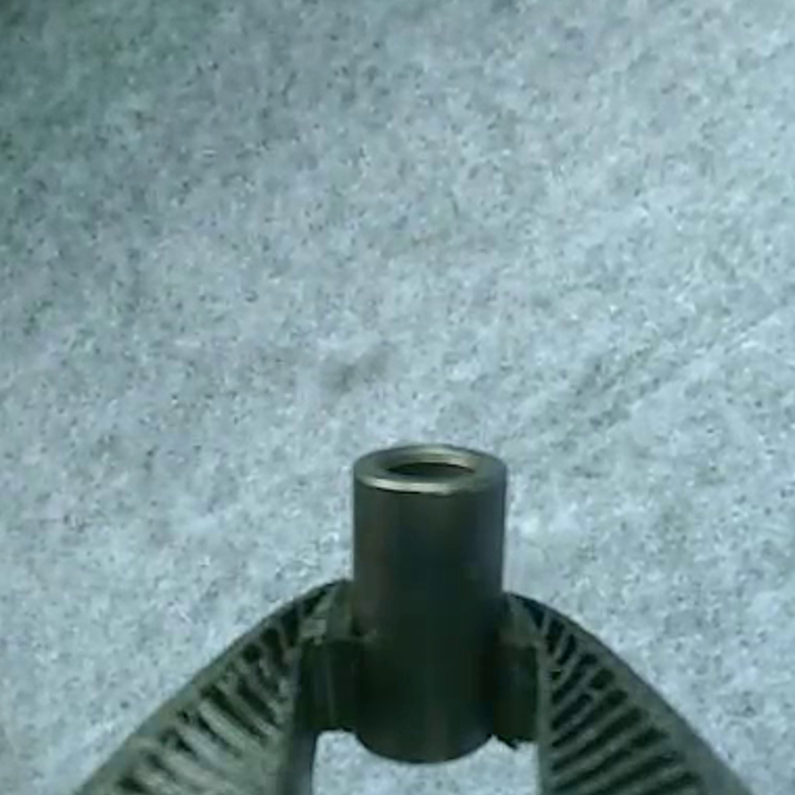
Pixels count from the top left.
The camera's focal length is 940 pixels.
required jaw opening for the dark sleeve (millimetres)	19
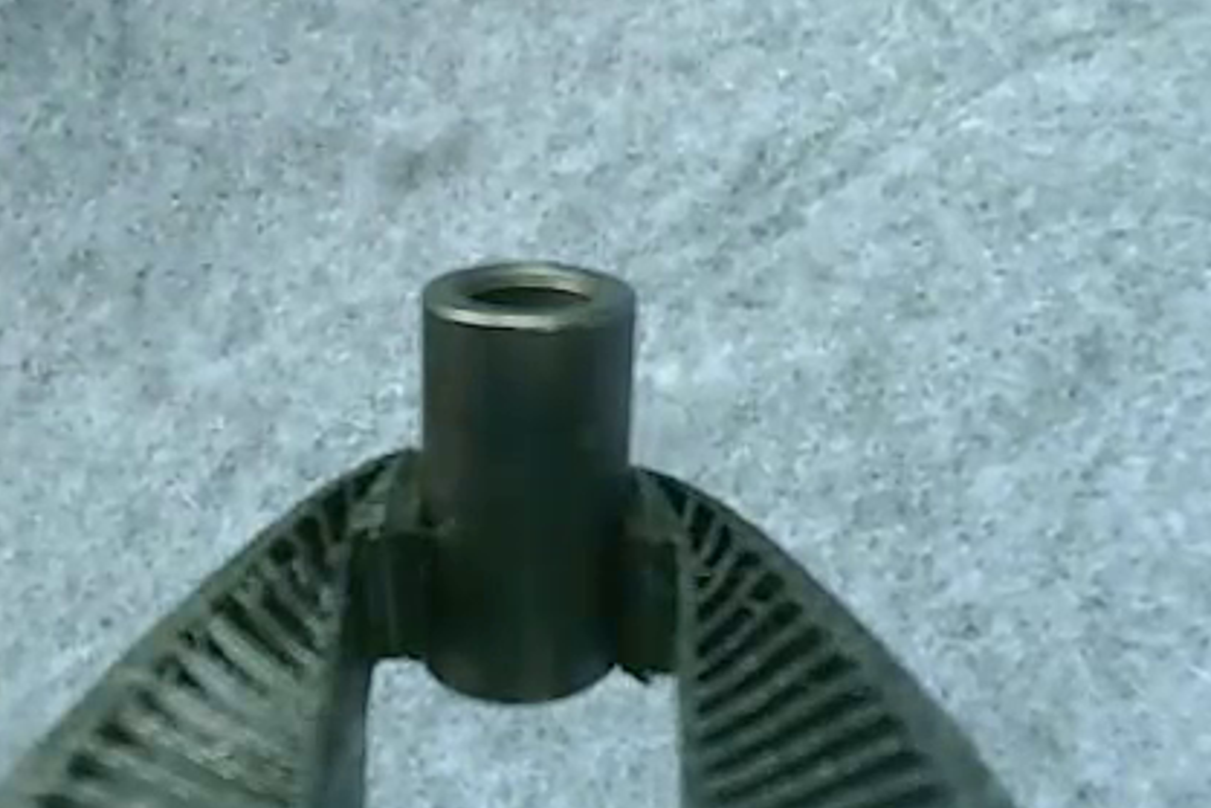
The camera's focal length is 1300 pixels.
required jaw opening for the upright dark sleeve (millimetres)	18
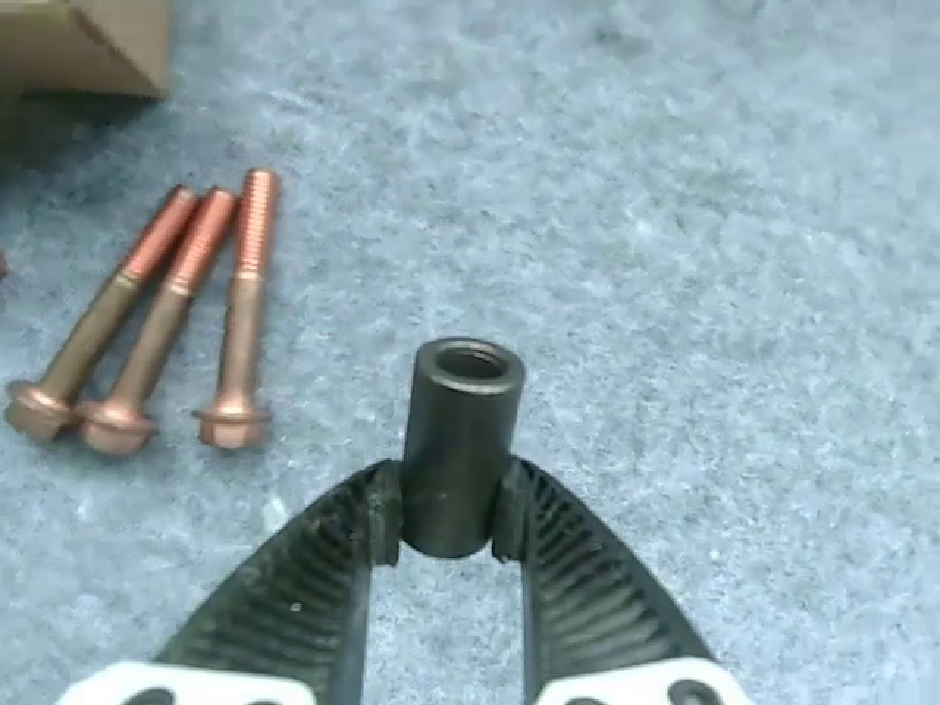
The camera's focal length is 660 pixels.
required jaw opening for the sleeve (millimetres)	18
